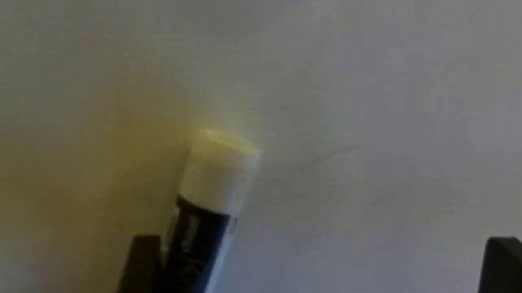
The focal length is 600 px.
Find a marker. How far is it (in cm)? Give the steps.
Pixel: (224, 156)
Edge pixels: (171, 226), (227, 245)
Apparent size = √((227 - 171)² + (245 - 226)²) = 59 px
Real size ≈ 1.7 cm
Depth = focal length × real size / apparent size = 600 × 1.7 / 59 = 17.3 cm
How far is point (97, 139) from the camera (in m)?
0.167
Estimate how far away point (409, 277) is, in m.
0.198
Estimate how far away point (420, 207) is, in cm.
19.1
